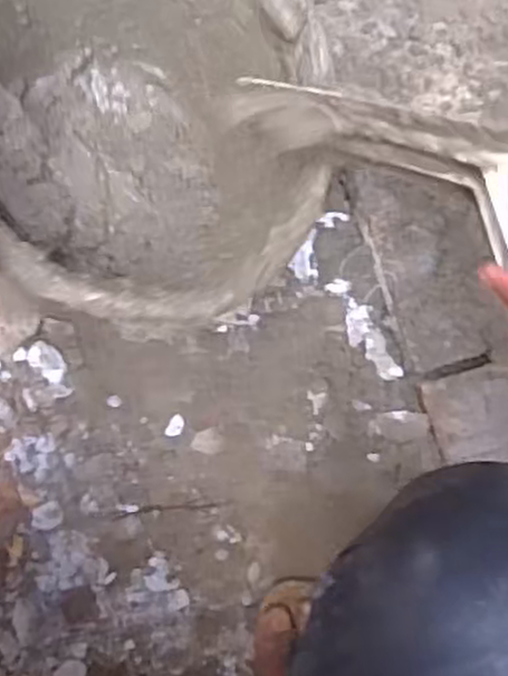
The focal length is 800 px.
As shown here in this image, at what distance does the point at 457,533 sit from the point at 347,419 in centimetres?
37.9

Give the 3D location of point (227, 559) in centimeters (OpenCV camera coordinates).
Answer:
(-2.7, 20.8, 74.6)

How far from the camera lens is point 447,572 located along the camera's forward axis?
1.087 feet

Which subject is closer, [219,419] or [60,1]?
[60,1]

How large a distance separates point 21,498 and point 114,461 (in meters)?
0.10

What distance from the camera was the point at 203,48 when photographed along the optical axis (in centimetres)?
66.4

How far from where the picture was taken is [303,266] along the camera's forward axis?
73.0cm

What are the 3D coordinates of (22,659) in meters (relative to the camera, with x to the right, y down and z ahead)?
(-0.220, 0.306, 0.731)

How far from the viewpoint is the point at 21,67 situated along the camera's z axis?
26.08 inches

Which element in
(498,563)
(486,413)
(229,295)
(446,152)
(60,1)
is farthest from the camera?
(486,413)

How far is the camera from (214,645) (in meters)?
0.75

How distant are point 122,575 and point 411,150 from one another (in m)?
0.48

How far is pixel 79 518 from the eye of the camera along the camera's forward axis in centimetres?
74.0

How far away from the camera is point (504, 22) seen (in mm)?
711

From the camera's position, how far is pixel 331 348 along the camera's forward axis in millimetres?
722

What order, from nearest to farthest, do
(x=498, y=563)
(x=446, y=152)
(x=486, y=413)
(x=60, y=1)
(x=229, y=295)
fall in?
(x=498, y=563), (x=446, y=152), (x=229, y=295), (x=60, y=1), (x=486, y=413)

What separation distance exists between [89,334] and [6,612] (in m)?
0.28

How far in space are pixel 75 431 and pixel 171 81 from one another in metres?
0.34

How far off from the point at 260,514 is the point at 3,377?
0.28m

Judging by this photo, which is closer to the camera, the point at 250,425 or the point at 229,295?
the point at 229,295

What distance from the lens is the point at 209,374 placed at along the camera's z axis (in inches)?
29.28

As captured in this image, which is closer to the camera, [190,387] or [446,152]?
[446,152]

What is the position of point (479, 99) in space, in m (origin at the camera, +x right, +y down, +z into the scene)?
(0.189, -0.204, 0.714)
